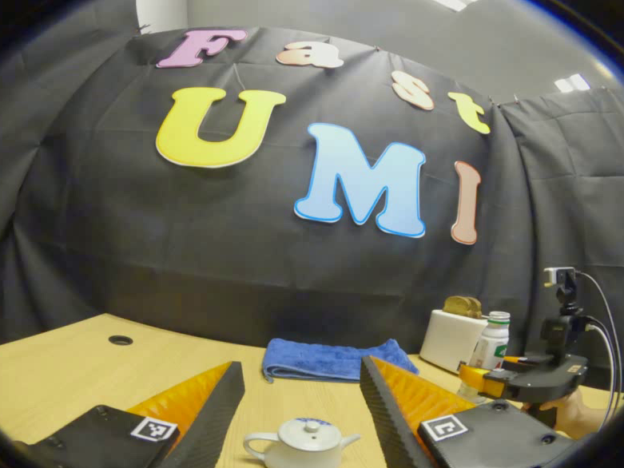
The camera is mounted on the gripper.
Tell me the distance from the viewpoint to the spot at (312, 233). [millimeters] Roughly is fine. Answer in JSON. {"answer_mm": 637}
Tell me the distance from the viewpoint to the spot at (497, 303). [millimeters] Roughly is fine. Answer in JSON. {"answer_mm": 753}
How far does the camera sit from the spot at (306, 343) in millimeters? Roughly is fine. Answer in JSON. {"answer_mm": 606}
